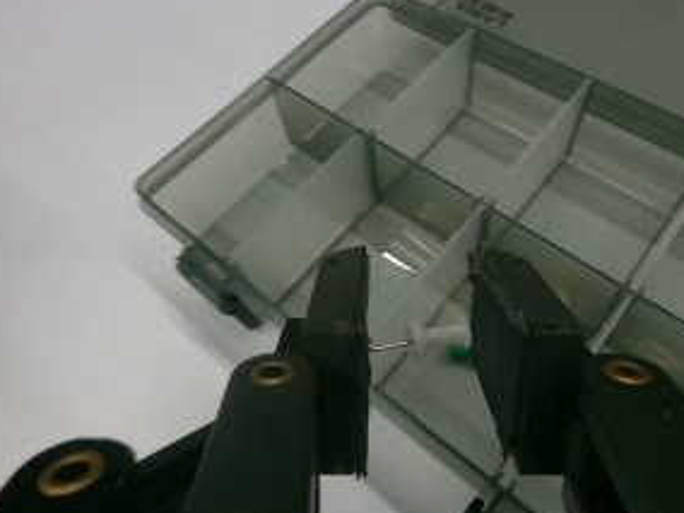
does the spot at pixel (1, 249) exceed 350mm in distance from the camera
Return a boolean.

false

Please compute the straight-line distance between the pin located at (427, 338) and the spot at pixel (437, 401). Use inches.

1.0in

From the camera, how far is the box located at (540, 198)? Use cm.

20.0cm

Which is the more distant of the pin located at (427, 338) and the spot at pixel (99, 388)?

the spot at pixel (99, 388)

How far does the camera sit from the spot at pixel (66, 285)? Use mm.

214mm

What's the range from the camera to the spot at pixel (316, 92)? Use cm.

22.0cm

